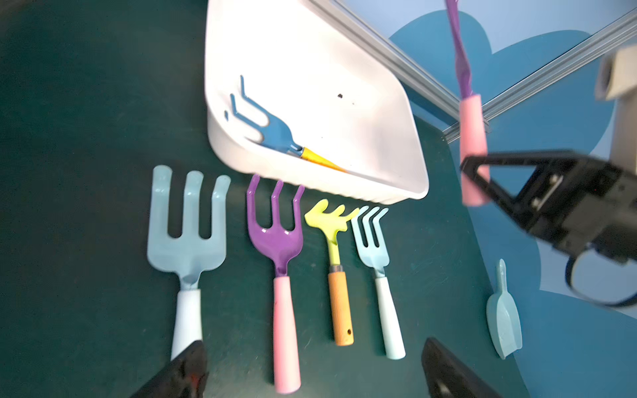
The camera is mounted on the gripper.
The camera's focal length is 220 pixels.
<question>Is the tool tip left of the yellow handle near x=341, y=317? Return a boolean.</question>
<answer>True</answer>
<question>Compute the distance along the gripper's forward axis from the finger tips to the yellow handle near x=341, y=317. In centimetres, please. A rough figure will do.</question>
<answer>12cm</answer>
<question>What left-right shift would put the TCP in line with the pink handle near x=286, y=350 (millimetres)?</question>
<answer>Left: 27mm</answer>
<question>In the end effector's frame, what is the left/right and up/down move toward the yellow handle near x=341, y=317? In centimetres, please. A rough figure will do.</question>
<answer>Right: 3cm and down: 13cm</answer>
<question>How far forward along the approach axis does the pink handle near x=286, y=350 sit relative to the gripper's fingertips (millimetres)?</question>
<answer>72mm</answer>
